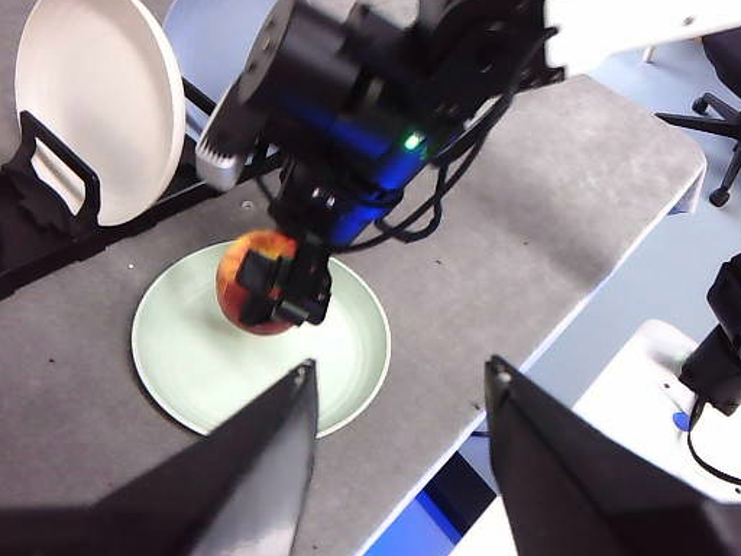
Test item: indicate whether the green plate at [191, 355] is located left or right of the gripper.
Left
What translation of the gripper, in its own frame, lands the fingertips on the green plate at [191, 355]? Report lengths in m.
0.167 metres to the left, then 0.190 metres down, then 0.350 metres forward
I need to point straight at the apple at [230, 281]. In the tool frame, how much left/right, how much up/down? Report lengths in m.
0.124 metres to the left, then 0.116 metres down
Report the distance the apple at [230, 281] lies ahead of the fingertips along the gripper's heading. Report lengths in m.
0.326 metres
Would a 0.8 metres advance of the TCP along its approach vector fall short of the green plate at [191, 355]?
No
